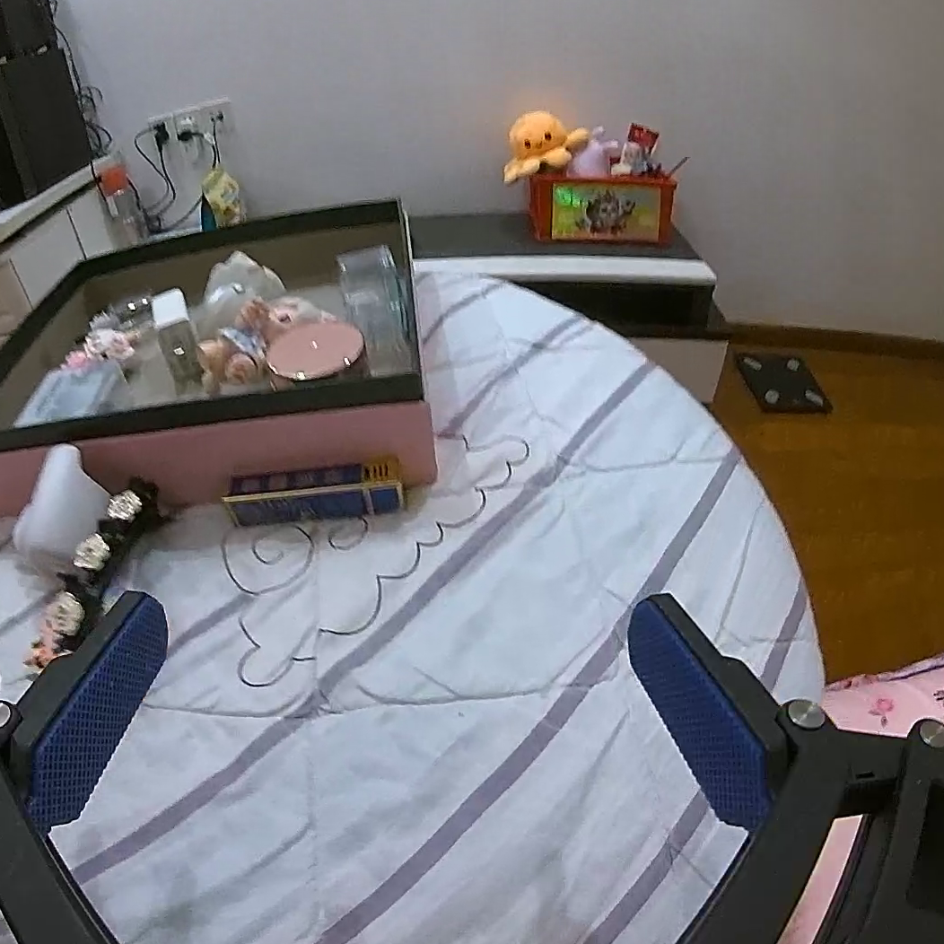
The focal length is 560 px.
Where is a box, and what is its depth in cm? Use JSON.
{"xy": [626, 209], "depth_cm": 107.8}
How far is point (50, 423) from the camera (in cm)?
22.5
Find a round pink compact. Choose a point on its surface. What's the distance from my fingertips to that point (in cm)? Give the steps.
Where the fingertips would meet: at (398, 594), depth ≈ 12.9 cm
Round pink compact: at (317, 351), depth ≈ 24.0 cm
Ahead = object depth − fingertip depth = 24.0 − 12.9 = 11.1 cm
Right of the fingertips ≈ -3.5 cm
Down from the fingertips ≈ -7.6 cm
Straight-line distance = √(ahead² + right² + down²) = √(11.1² + (-3.5)² + (-7.6)²) = 13.9 cm
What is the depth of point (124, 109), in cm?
118.9
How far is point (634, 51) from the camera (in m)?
0.99
